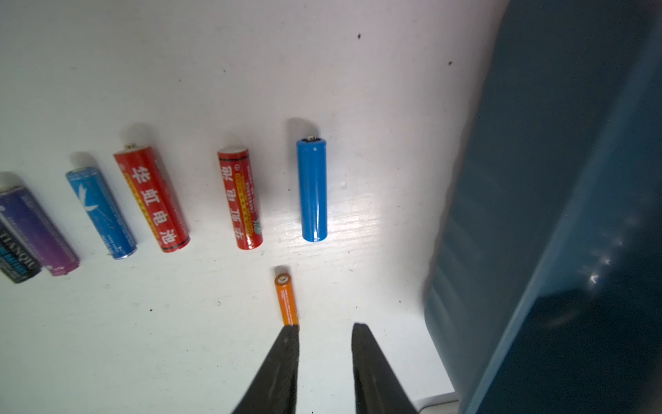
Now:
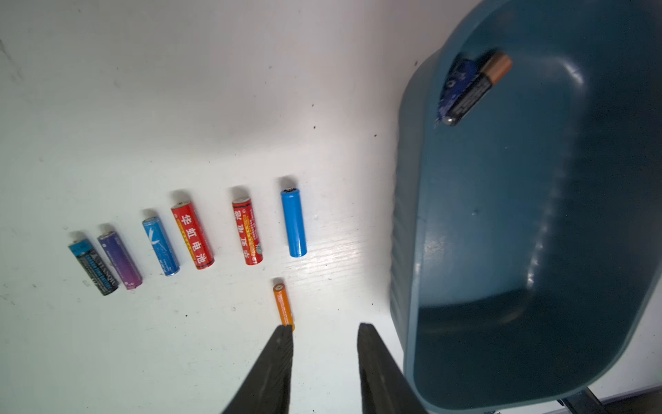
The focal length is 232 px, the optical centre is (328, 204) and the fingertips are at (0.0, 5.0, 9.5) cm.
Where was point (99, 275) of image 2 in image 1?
[3, 253]
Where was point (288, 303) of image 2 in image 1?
[294, 299]
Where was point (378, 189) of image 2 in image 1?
[437, 150]
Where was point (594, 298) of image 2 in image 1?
out of view
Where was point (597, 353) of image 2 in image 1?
out of view
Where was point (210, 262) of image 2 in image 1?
[182, 241]
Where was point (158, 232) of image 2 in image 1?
[96, 191]
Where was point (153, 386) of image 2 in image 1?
[110, 391]
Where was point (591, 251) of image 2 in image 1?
out of view
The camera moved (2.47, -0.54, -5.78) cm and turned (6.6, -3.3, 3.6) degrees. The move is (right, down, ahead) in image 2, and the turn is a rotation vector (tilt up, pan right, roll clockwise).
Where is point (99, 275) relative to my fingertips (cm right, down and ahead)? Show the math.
Same point in image 1: (3, 253)
Lens distortion: small
With the camera's turn undone = (3, 253) rotated by (-6.6, 3.3, -3.6) degrees = (34, 296)
Shift in x = 34 − 99 = -65 px
Pixels from centre = 34 − 328 = -294 px
Depth = (focal length × move right − pixels from centre × move ahead) ÷ shift = (232 × 2.47 − (-294) × (-5.78)) ÷ (-65) = (573.04 − 1699.32) ÷ (-65) = -1126.28 ÷ (-65) = 17.3 cm
Right of the camera ≈ -17.1 cm
Down from the camera ≈ 5.0 cm
From the fingertips = (right, down, depth) − fingertips = (-17.1, 5.0, 17.3) − (0.0, 5.0, 9.5) = (-17.1, 0.0, 7.8) cm
Is that point where the fingertips would close? no
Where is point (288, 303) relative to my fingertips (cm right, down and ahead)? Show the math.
Same point in image 1: (294, 299)
Lens distortion: small
With the camera's turn undone = (294, 299) rotated by (-6.6, 3.3, -3.6) degrees = (313, 333)
Shift in y = 333 − 303 = 30 px
Pixels from centre = 333 − 204 = 129 px
Depth = (focal length × move down − pixels from centre × move ahead) ÷ shift = (232 × (-0.54) − 129 × (-5.78)) ÷ 30 = (-125.28 − (-745.62)) ÷ 30 = 620.34 ÷ 30 = 20.7 cm
Right of the camera ≈ -3.5 cm
Down from the camera ≈ 8.3 cm
From the fingertips = (right, down, depth) − fingertips = (-3.5, 8.3, 20.7) − (0.0, 5.0, 9.5) = (-3.5, 3.3, 11.2) cm
Is that point where the fingertips would close? no
